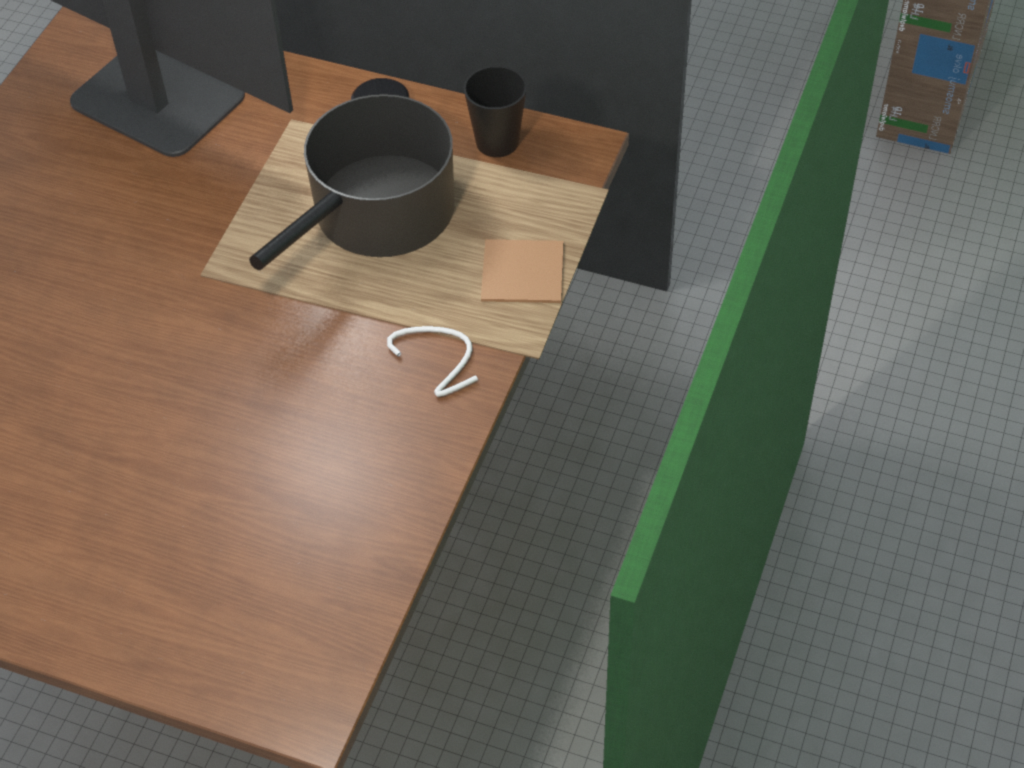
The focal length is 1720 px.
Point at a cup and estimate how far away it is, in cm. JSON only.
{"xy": [496, 108], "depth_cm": 235.4}
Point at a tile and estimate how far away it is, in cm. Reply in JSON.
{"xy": [522, 271], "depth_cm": 230.1}
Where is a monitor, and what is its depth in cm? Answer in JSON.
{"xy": [175, 90], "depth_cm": 253.1}
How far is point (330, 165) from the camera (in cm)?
240.3
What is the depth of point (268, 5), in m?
2.204
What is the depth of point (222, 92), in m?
2.526
